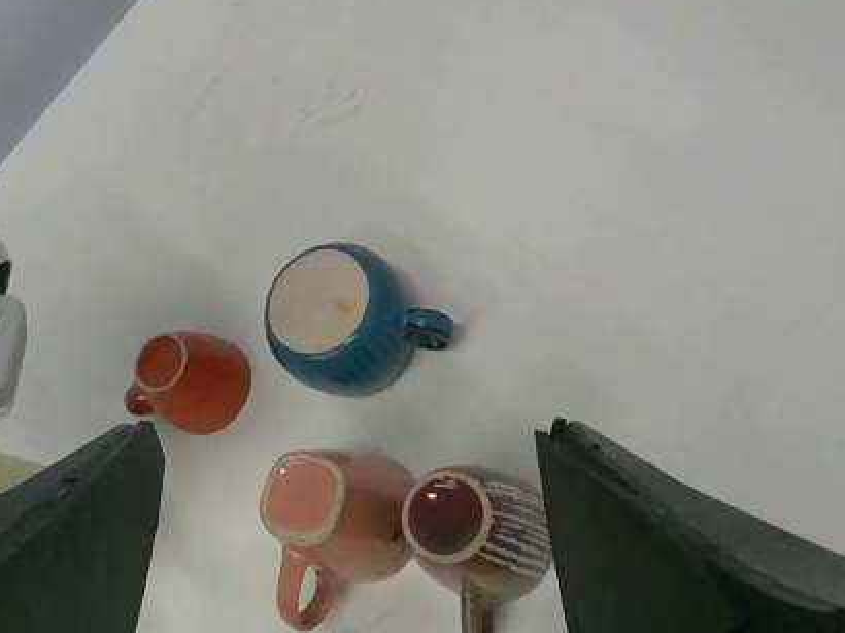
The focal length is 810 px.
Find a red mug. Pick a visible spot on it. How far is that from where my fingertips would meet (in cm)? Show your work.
Where the fingertips would meet: at (349, 442), depth ≈ 14.9 cm
Red mug: at (192, 376), depth ≈ 48.4 cm
Ahead = object depth − fingertip depth = 48.4 − 14.9 = 33.5 cm
Right of the fingertips ≈ -9.7 cm
Down from the fingertips ≈ 0.0 cm
Straight-line distance = √(ahead² + right² + down²) = √(33.5² + (-9.7)² + 0.0²) = 34.9 cm
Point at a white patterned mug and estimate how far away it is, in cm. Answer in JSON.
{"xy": [475, 526], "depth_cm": 35.0}
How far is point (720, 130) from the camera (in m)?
0.457
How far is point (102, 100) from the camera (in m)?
0.678
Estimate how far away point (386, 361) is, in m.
0.456
